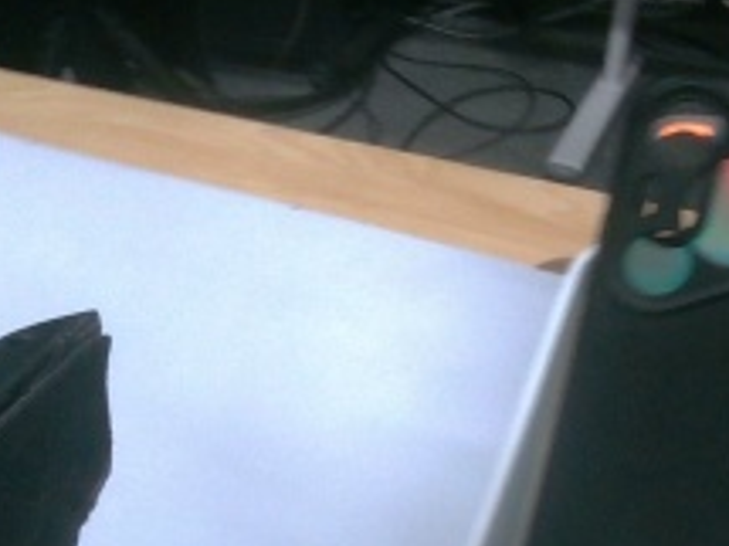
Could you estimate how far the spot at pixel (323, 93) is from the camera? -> 1.742 meters
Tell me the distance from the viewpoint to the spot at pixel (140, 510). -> 0.274 meters
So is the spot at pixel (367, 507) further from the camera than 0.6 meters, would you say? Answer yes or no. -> no
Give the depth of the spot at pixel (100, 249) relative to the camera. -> 0.390 meters
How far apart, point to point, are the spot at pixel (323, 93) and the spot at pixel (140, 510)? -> 1.554 meters
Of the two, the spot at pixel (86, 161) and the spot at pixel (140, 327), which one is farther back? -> the spot at pixel (86, 161)
